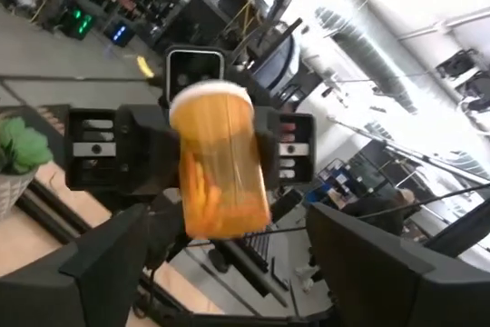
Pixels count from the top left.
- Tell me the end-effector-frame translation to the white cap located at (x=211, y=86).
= left by 0.006 m; up by 0.044 m; forward by 0.040 m
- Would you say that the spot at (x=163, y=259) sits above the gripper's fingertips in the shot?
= no
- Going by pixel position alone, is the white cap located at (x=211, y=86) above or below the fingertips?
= above
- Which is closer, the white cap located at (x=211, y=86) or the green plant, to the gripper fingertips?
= white cap
